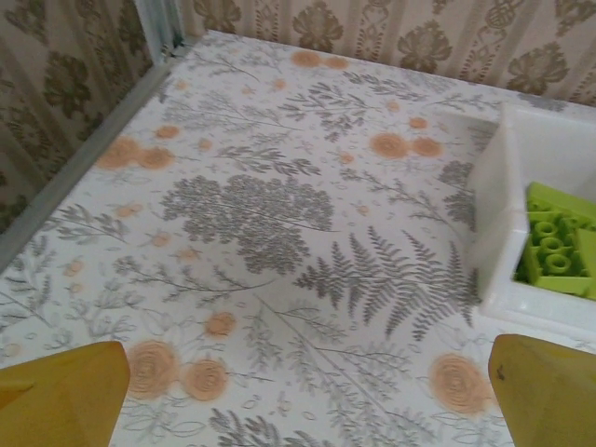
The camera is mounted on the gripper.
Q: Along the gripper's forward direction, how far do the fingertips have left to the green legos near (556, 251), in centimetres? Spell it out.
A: Sixteen centimetres.
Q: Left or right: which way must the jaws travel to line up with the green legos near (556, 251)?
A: Right.
